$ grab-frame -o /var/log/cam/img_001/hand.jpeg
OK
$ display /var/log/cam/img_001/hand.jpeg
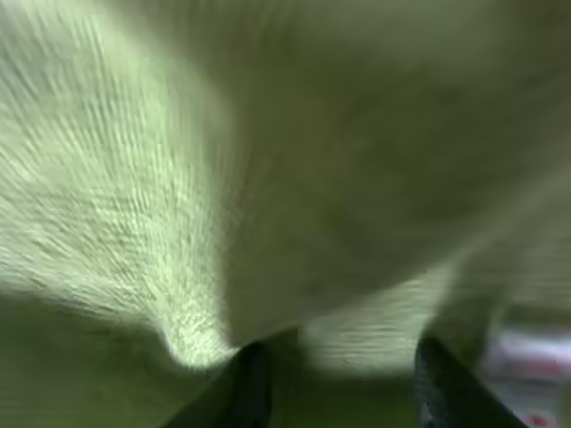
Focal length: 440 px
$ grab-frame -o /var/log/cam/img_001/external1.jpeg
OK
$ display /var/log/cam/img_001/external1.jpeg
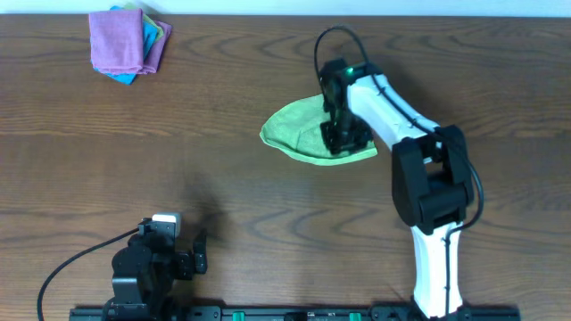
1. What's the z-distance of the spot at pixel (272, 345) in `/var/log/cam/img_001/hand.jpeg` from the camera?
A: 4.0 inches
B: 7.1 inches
A
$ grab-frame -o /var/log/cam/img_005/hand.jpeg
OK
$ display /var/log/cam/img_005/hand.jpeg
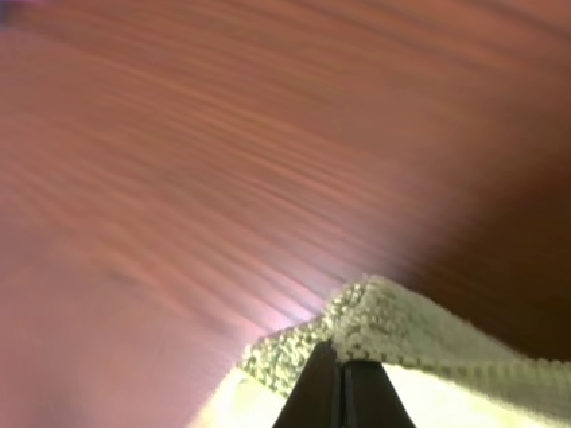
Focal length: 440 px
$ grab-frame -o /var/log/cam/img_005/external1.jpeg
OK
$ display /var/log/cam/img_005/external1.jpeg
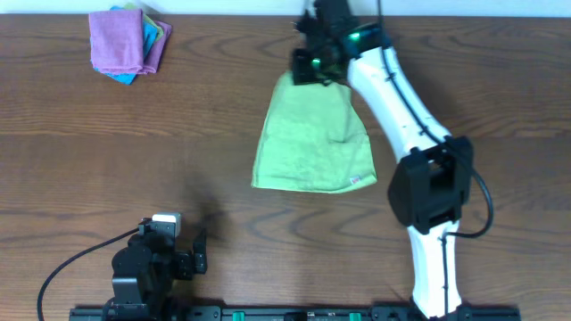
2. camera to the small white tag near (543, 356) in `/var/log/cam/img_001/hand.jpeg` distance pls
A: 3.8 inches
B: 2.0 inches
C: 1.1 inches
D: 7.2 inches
A
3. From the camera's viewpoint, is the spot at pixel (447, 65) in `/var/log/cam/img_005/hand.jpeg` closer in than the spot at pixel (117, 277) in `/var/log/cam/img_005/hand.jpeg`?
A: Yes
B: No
A
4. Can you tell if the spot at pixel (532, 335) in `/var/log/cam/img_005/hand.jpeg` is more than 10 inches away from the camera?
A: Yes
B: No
B
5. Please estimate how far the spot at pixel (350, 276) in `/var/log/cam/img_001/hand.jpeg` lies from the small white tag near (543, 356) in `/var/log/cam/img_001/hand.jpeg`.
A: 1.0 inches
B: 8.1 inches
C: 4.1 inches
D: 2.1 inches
D
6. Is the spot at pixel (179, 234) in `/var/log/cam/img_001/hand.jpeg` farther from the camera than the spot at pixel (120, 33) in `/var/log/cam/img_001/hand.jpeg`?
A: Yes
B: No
A
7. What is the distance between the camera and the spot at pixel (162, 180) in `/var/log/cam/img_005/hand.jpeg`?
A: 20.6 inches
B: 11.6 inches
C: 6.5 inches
B
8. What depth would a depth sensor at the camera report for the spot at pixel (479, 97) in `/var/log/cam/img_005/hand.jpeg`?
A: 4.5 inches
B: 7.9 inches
B
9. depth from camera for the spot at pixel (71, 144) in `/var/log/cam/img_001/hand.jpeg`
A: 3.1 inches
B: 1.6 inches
A
